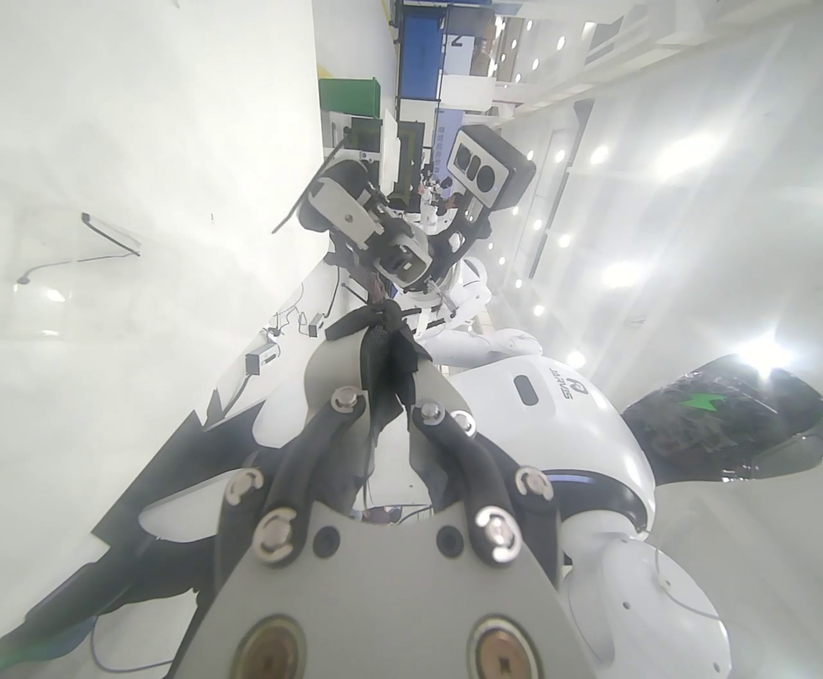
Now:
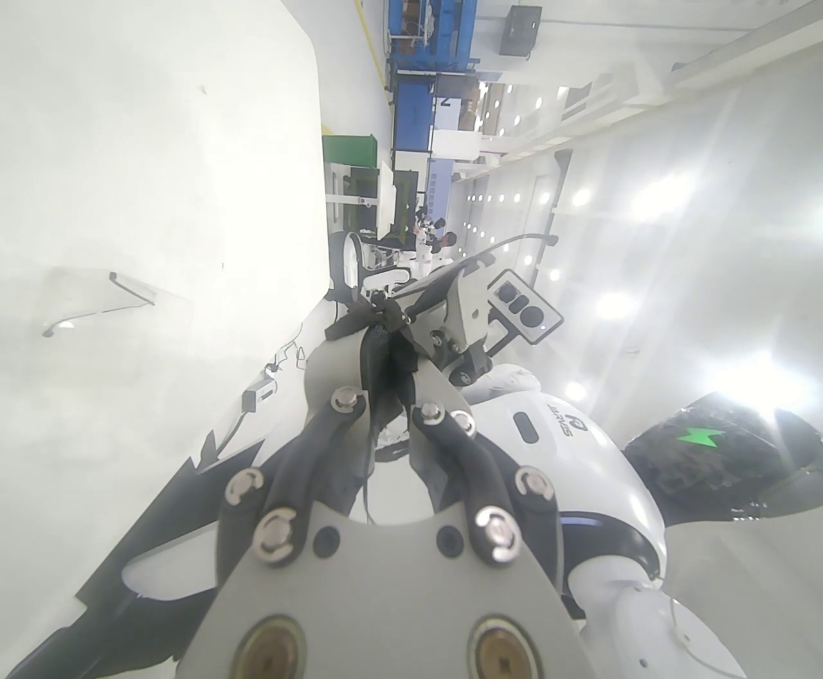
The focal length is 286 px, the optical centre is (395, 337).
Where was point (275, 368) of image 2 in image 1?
[277, 332]
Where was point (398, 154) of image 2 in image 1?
[404, 103]
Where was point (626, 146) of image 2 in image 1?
[654, 95]
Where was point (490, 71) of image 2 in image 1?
[508, 2]
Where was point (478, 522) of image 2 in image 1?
on the gripper
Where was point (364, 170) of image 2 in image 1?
[367, 120]
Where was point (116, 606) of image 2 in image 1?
[137, 546]
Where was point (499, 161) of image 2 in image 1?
[514, 112]
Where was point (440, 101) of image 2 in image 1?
[450, 40]
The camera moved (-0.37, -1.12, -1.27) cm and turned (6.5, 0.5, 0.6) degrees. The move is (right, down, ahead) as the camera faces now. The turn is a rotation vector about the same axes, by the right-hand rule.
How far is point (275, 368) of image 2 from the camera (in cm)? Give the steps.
In image 1: (277, 332)
Lens distortion: small
Without the rotation = (277, 332) rotated by (-6.5, -0.5, -0.6) degrees = (274, 366)
Disparity in y = 366 - 368 = -2 px, too small to triangulate
Depth by eye ~ 202.2 cm
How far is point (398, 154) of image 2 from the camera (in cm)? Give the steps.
In image 1: (404, 103)
Lens distortion: small
Without the rotation = (404, 103) rotated by (-6.5, -0.5, -0.6) degrees = (399, 153)
Disparity in x = 399 - 398 = 1 px, too small to triangulate
Depth by eye ~ 558.7 cm
